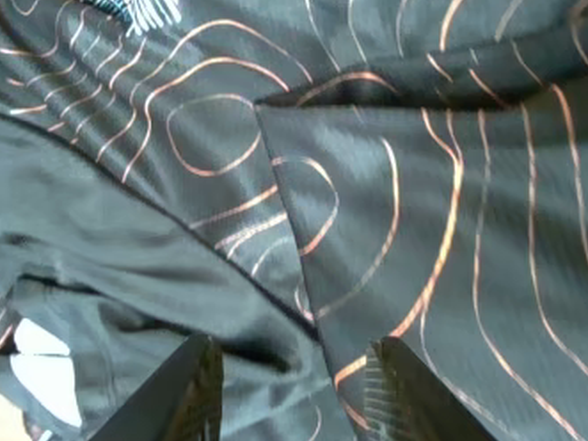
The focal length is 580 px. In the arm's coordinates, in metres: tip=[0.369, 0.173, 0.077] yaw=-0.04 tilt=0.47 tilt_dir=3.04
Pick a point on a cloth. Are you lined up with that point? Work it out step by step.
Cloth: pixel (535, 95)
Going straight down, the gripper lands at: (405, 207)
Offset right in the picture ≈ 0.025 m
Offset up in the picture ≈ 0.031 m
Picture right, in the arm's axes = (cos(yaw), sin(yaw)) = (cos(-0.04), sin(-0.04)) = (0.999, -0.040)
Picture up, in the arm's axes = (-sin(yaw), cos(yaw)) = (0.040, 0.999)
Move = offset right × picture right + offset up × picture up = 0.025 × (0.999, -0.040) + 0.031 × (0.040, 0.999) = (0.026, 0.030) m
Target = tip + move = (0.369, 0.173) + (0.026, 0.030) = (0.395, 0.203) m
Distance to move = √(0.026² + 0.030²) = 0.040 m
Lined up (within 0.02 m)? 0.040 ≥ 0.02, so no
